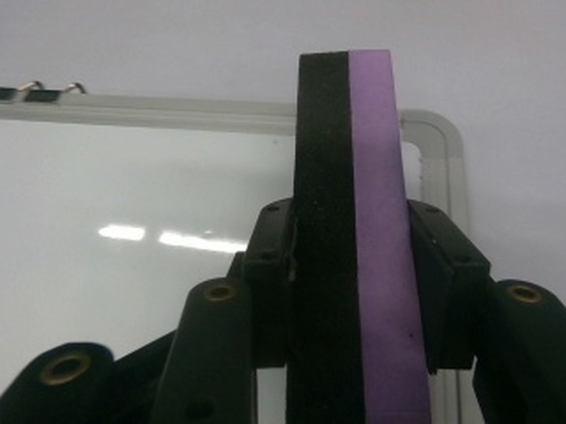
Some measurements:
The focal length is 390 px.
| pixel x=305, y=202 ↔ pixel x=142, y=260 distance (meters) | 0.09 |
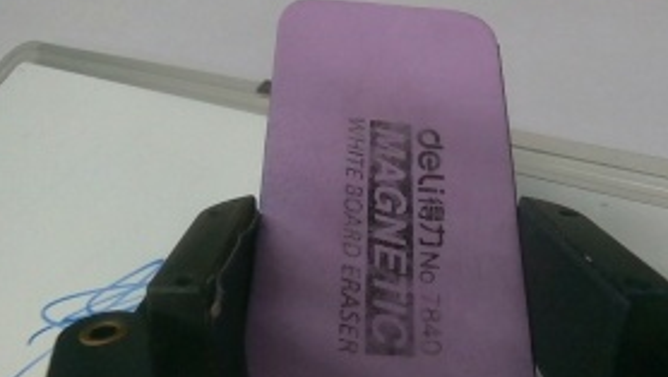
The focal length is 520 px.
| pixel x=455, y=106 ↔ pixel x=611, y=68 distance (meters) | 0.14 |
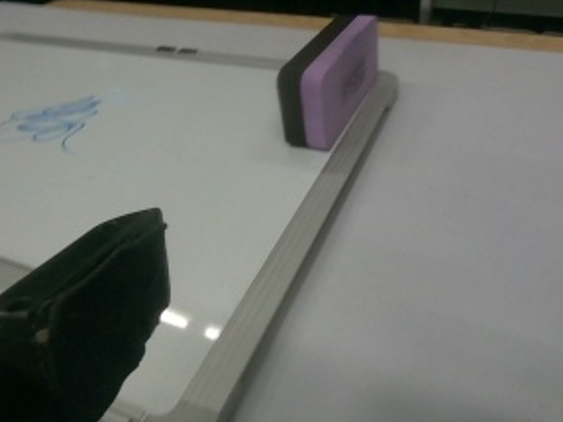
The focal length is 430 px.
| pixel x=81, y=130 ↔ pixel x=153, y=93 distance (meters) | 0.06 |
